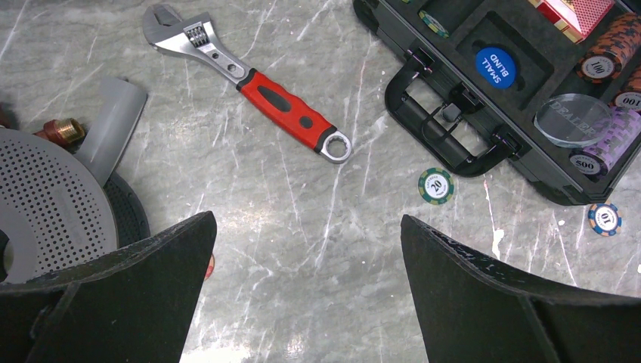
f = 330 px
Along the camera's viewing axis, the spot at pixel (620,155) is thirty-one centimetres out.
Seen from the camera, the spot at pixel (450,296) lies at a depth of nine centimetres.
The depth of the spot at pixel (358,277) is thirty-three centimetres.
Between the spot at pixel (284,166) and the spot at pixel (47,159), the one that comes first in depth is the spot at pixel (47,159).
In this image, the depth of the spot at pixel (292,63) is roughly thirty-six centimetres.
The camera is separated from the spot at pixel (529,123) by thirty-two centimetres.
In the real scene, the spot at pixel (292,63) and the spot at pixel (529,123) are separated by twenty-five centimetres, point to point.
